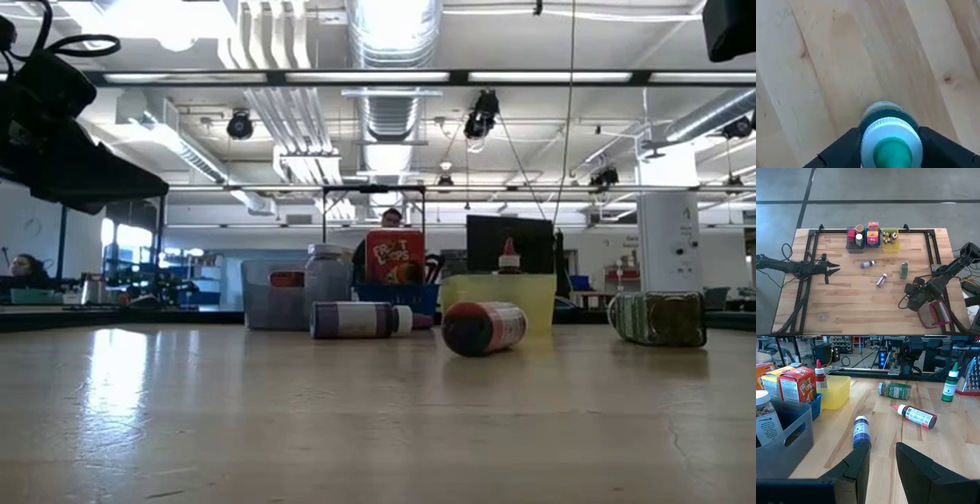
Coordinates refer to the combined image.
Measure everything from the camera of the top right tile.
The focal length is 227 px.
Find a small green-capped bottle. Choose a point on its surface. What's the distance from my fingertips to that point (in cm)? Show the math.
Where the fingertips would meet: pixel (893, 140), depth ≈ 10.9 cm
Small green-capped bottle: pixel (890, 150), depth ≈ 8.7 cm
Ahead = object depth − fingertip depth = 8.7 − 10.9 = -2.2 cm
Right of the fingertips ≈ -0.4 cm
Down from the fingertips ≈ 0.0 cm
Distance = √(ahead² + right² + down²) = √((-2.2)² + (-0.4)² + 0.0²) = 2.2 cm
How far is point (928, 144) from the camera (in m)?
0.090
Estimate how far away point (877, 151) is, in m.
0.090
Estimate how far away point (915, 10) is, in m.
0.183
